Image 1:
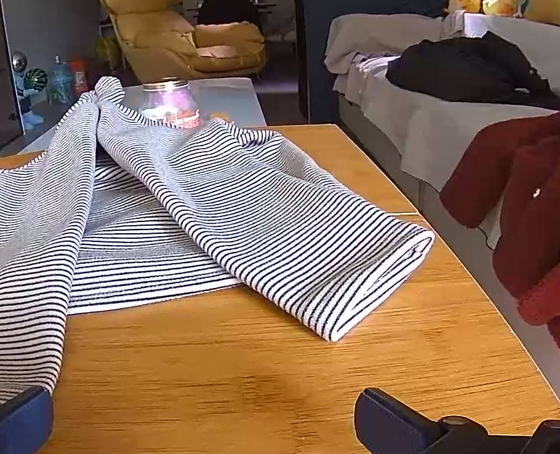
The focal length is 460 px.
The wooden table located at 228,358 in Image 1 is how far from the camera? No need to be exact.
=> roughly 0.2 metres
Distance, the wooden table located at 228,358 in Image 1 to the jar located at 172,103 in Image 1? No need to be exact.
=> roughly 0.7 metres
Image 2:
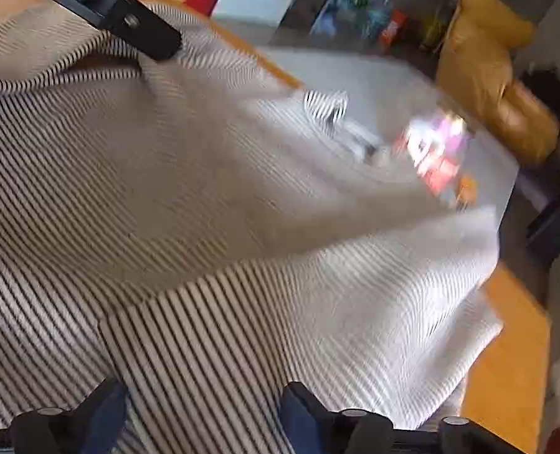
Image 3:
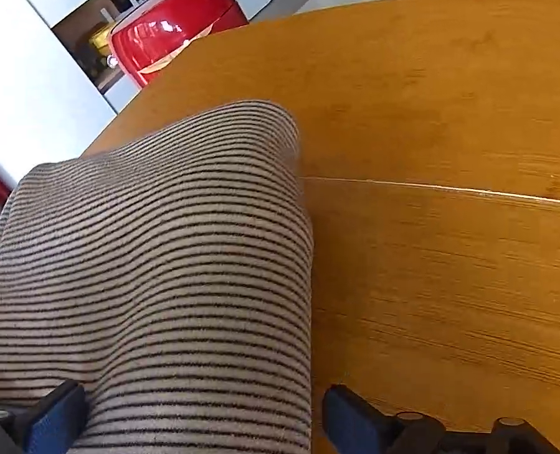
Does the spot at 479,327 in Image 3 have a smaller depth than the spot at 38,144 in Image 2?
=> yes
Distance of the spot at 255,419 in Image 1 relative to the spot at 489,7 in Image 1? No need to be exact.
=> roughly 2.5 metres
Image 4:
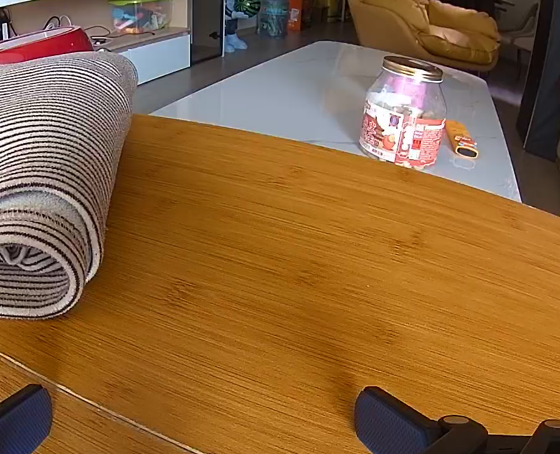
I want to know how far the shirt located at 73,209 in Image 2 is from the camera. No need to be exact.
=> roughly 0.2 metres
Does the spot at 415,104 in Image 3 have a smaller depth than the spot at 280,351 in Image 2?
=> no
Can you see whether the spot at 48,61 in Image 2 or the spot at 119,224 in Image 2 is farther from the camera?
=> the spot at 48,61 in Image 2
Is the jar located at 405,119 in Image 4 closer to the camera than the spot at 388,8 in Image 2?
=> yes
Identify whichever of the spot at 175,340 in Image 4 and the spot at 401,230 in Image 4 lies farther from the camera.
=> the spot at 401,230 in Image 4
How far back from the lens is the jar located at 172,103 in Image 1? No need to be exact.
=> roughly 0.8 metres
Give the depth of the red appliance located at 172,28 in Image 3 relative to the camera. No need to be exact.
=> roughly 0.8 metres
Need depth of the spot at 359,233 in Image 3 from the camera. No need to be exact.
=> roughly 0.2 metres
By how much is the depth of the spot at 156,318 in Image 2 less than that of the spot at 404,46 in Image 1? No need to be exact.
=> 2.0 metres
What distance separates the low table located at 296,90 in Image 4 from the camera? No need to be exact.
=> roughly 0.9 metres
